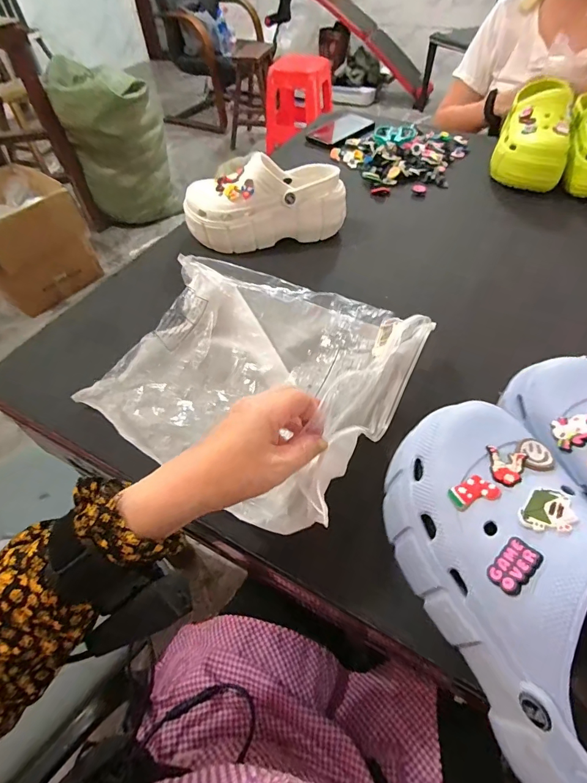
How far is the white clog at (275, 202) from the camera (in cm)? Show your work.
Opposite edges: (183, 211), (345, 186)
True span parallel to the image plane ≈ 25.0 cm
Span in the image = sqrt((345 - 183)^2 + (211 - 186)^2) = 164 px
Focal length ≈ 410 px
Distance from the camera = focal length * true span / span in the image = 410 * 25.0 / 164 = 62.5 cm
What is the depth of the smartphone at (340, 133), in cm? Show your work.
Opposite edges: (311, 143), (367, 117)
True span parallel to the image plane ≈ 13.6 cm
Span in the image = sqrt((367 - 311)^2 + (143 - 117)^2) = 62 px
Distance from the camera = focal length * true span / span in the image = 410 * 13.6 / 62 = 89.9 cm
